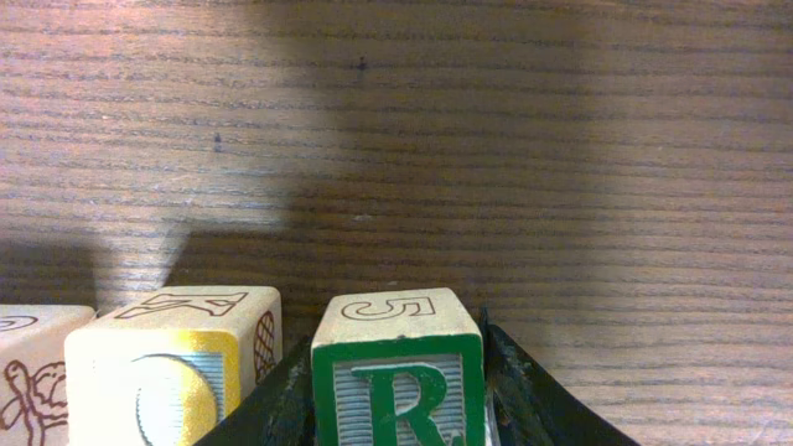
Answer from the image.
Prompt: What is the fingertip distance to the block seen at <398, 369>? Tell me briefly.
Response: The distance separating the block seen at <398, 369> from the fingertips is 0.026 metres.

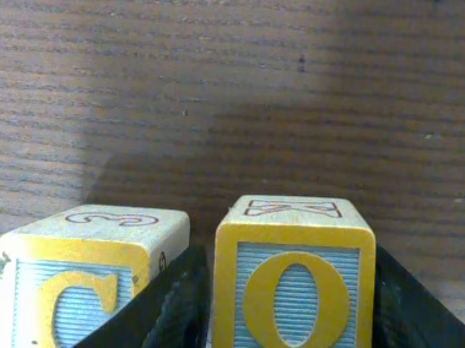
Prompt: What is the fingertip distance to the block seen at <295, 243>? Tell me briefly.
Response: The distance separating the block seen at <295, 243> from the fingertips is 0.026 metres.

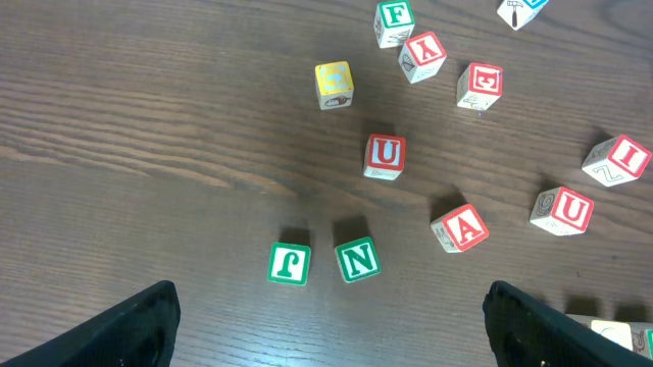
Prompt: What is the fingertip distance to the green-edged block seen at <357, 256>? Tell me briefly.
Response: The distance separating the green-edged block seen at <357, 256> from the fingertips is 0.165 metres.

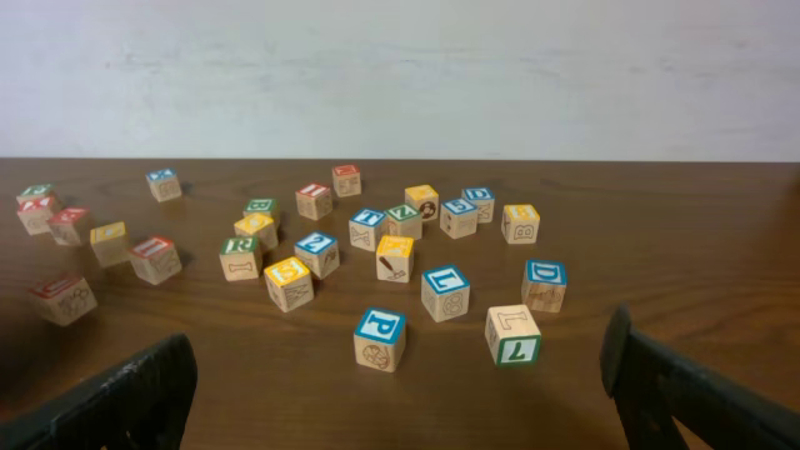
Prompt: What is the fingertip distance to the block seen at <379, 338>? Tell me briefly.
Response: The distance separating the block seen at <379, 338> from the fingertips is 0.191 metres.

